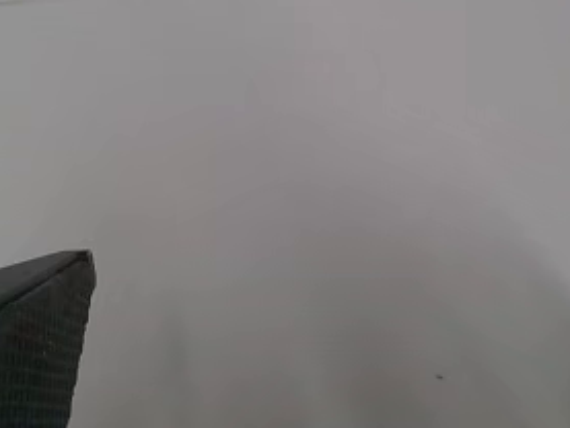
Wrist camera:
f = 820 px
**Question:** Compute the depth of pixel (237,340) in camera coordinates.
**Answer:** around 13.3 cm

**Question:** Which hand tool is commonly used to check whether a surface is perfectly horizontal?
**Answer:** A spirit level

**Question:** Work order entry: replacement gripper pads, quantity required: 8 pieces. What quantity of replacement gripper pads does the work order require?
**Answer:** The work order requires 8 pieces.

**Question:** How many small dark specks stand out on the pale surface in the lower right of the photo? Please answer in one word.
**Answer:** One

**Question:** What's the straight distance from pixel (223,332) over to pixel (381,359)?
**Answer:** around 2.6 cm

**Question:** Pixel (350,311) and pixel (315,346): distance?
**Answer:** around 0.9 cm

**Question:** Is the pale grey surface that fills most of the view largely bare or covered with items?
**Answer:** Largely bare

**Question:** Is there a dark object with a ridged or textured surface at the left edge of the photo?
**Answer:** Yes, a dark object with a textured surface is visible at the left edge.

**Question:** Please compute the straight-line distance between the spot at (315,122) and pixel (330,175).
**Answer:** around 1.5 cm

